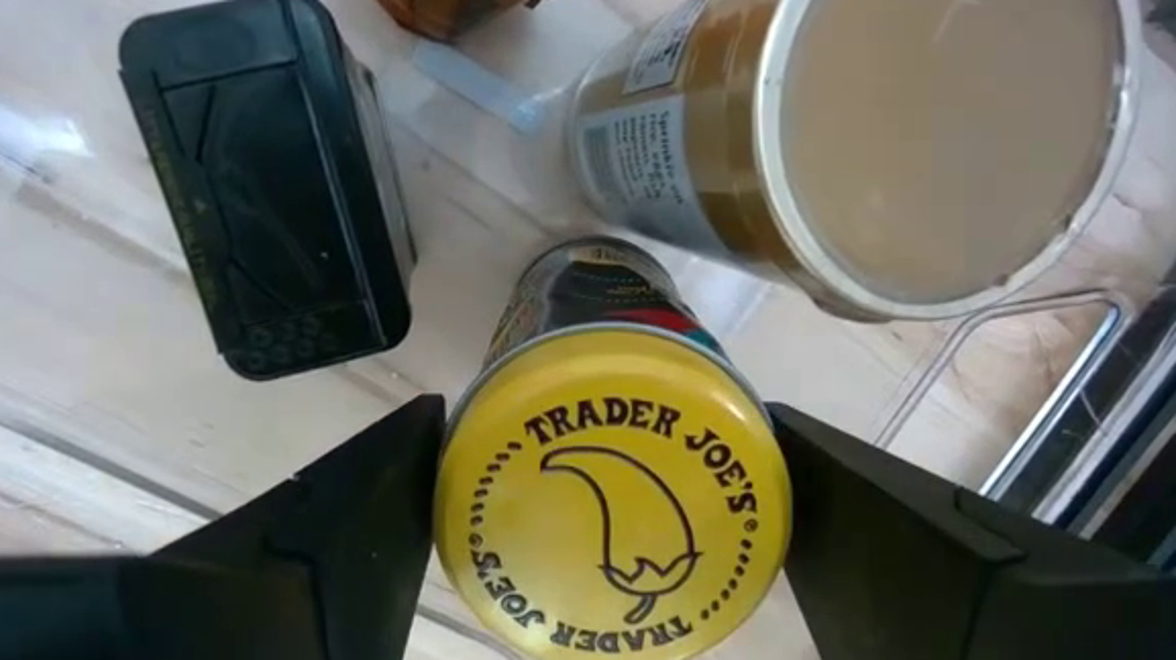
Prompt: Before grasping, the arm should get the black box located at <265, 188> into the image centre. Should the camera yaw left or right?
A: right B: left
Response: B: left

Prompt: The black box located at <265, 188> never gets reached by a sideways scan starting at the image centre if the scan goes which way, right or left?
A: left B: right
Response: B: right

